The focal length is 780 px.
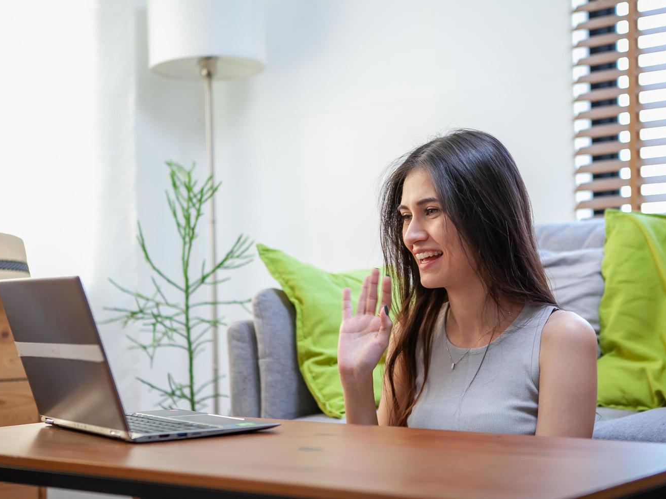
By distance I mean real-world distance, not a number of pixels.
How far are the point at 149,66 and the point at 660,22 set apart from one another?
2.04m

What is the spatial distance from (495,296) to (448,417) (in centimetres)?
24

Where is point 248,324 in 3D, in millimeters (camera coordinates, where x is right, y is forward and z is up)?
(-252, 2331, -225)

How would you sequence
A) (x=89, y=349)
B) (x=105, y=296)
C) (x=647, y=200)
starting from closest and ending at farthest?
(x=89, y=349), (x=647, y=200), (x=105, y=296)

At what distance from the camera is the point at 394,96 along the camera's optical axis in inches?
124

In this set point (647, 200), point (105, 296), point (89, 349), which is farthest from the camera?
point (105, 296)

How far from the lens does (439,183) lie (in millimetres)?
1420

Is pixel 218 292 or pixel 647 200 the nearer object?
pixel 647 200

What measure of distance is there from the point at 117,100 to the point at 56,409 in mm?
2282

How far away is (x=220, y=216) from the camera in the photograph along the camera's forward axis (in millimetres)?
3598

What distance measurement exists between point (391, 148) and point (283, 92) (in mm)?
617

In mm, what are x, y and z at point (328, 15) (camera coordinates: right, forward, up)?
(-17, 3324, 1004)

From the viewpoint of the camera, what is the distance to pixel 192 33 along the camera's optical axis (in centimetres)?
302

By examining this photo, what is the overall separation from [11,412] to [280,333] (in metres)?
0.77

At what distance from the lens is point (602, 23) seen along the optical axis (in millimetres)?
2699

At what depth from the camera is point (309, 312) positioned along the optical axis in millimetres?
2319

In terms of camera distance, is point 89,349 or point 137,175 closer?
point 89,349

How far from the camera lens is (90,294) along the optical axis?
3054 mm

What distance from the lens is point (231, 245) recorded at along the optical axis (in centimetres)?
357

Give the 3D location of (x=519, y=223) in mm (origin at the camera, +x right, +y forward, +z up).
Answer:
(338, 1406, 48)

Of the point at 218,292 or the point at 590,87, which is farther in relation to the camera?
the point at 218,292

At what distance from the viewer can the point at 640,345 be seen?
2.05 metres

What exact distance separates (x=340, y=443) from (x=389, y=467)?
0.18m
